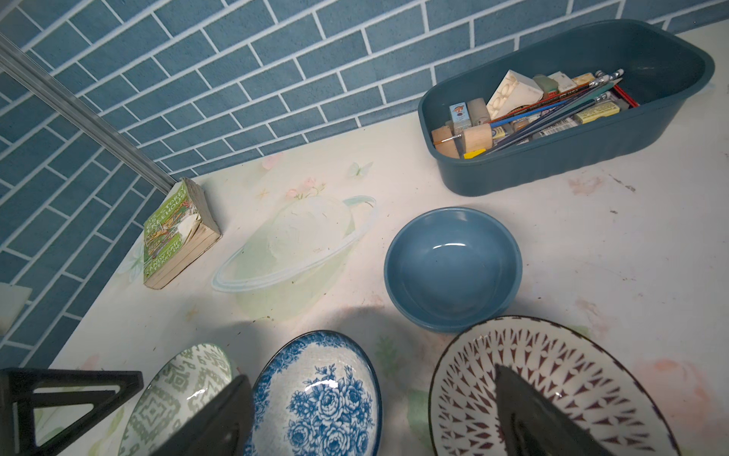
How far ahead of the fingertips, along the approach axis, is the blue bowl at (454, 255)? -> Still 7in.
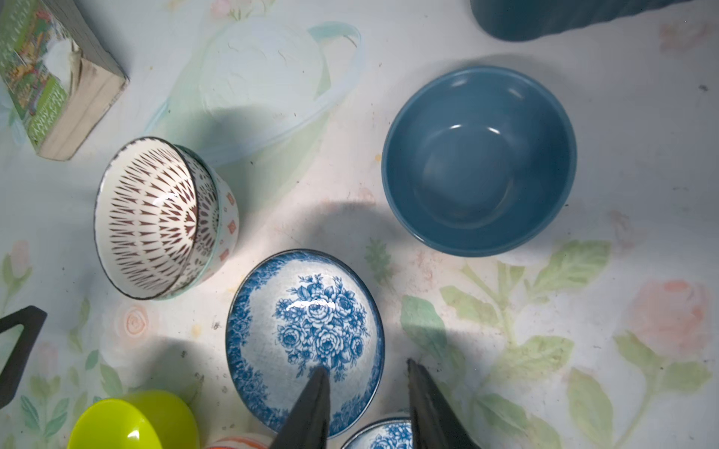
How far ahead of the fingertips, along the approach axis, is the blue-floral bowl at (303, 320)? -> Still 4in.
